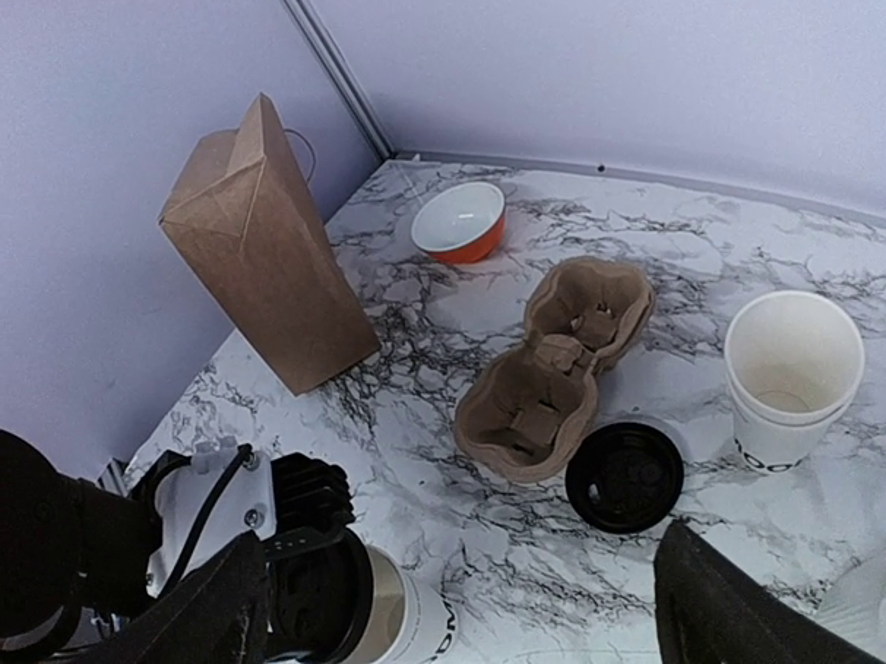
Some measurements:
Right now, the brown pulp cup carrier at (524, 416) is 33.8 centimetres from the gripper tips.
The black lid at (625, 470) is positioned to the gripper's right.
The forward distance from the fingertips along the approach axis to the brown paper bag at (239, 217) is 35.6 centimetres.
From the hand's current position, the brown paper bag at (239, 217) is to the left.
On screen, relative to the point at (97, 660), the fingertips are higher.
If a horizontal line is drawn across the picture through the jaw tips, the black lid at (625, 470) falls above it.
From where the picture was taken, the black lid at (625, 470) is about 36.8 centimetres away.
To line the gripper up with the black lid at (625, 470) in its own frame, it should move 13.3 centimetres right and 18.7 centimetres down.
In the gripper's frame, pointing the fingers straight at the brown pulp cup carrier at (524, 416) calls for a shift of 5.9 centimetres right and 18.1 centimetres down.
